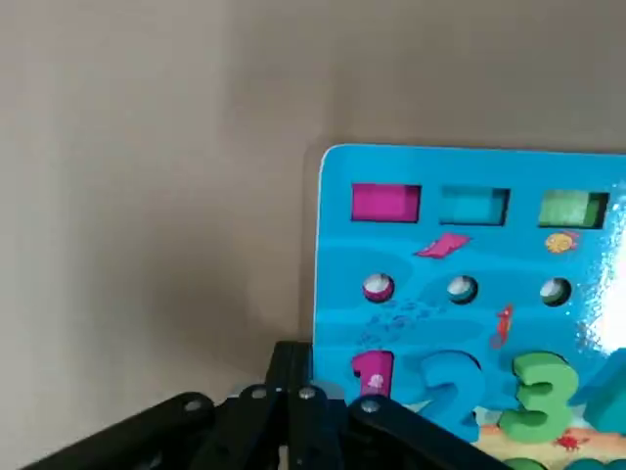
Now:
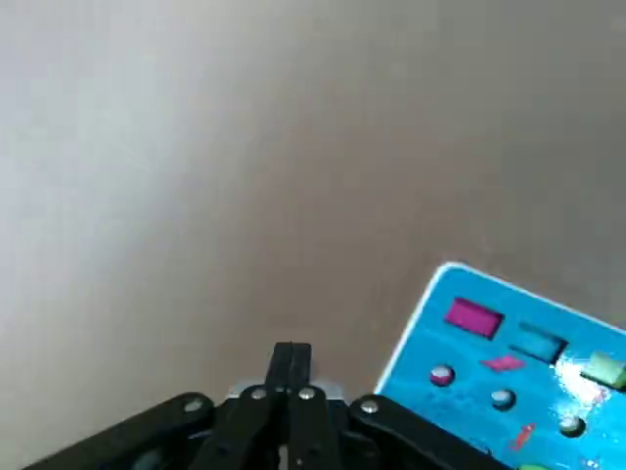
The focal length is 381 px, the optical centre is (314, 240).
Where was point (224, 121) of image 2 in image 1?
out of view
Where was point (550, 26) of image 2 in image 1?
out of view
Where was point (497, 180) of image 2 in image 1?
out of view
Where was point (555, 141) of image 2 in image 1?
out of view
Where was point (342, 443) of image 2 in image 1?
on the gripper
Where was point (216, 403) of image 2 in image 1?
on the gripper
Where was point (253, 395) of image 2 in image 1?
on the gripper
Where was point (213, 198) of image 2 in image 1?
out of view
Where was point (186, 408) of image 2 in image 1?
on the gripper
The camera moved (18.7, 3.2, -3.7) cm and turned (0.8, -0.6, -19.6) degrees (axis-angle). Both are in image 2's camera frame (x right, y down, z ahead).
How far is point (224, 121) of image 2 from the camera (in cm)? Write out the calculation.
Match in image 1: out of view, so can't triangulate
Depth ≈ 16.9 cm
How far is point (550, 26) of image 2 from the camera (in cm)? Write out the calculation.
Match in image 1: out of view, so can't triangulate
Depth ≈ 15.2 cm
